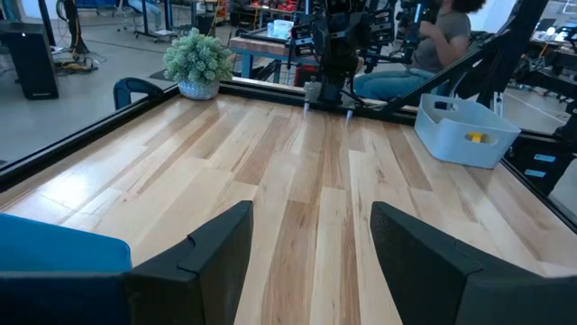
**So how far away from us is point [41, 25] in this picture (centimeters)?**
243.7 cm

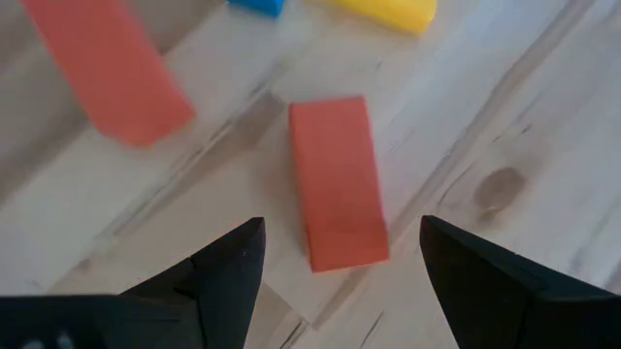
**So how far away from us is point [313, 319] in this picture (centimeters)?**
13.3 cm

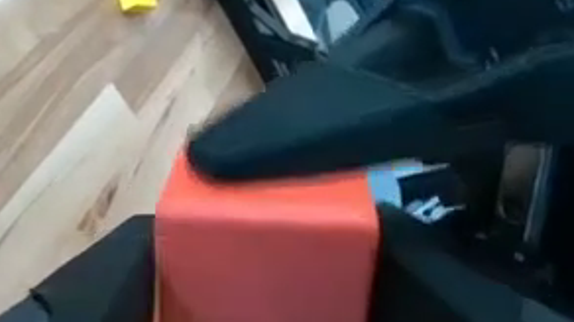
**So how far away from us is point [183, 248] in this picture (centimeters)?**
9.3 cm

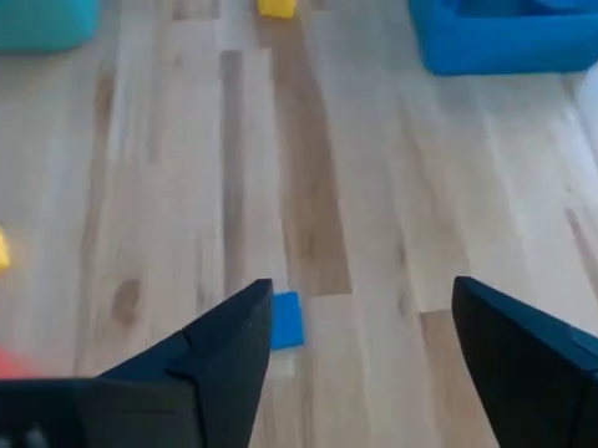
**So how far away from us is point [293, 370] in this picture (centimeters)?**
26.3 cm

